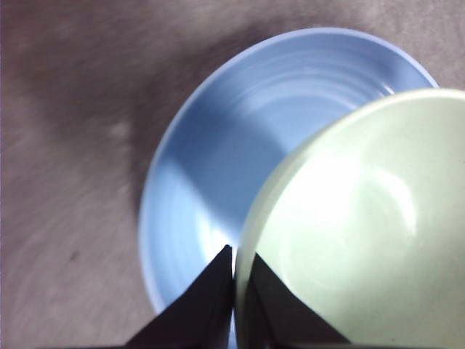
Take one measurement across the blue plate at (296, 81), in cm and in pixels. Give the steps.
Real span ≈ 15.8 cm
Opposite edges: (139, 230), (376, 37)
Span in pixels = sqrt((376 - 139)^2 + (230 - 37)^2) = 306 px
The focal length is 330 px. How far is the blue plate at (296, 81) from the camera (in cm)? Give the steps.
Depth = focal length * real span / span in pixels = 330 * 15.8 / 306 = 17.0 cm
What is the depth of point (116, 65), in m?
0.17
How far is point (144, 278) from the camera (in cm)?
18.7
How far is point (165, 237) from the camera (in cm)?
17.2
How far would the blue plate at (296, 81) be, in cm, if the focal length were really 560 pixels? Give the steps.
Depth = focal length * real span / span in pixels = 560 * 15.8 / 306 = 28.9 cm
